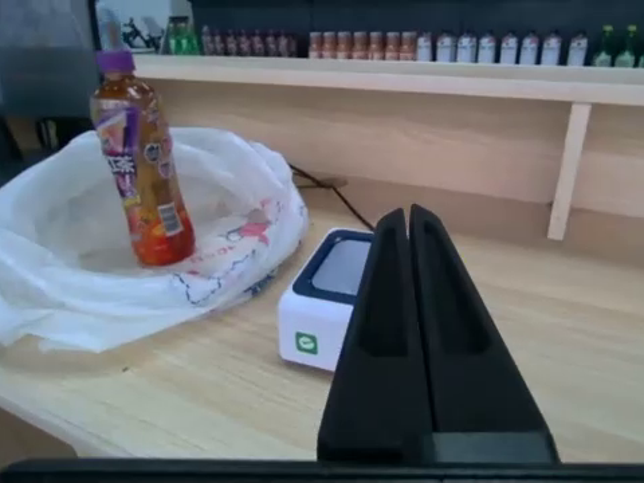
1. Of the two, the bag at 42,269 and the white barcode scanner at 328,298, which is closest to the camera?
white barcode scanner
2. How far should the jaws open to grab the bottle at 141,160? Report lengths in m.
0.060
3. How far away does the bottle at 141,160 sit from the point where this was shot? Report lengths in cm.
44.1
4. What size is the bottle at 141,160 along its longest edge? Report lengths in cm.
22.5
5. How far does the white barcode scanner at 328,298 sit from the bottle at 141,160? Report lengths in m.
0.258
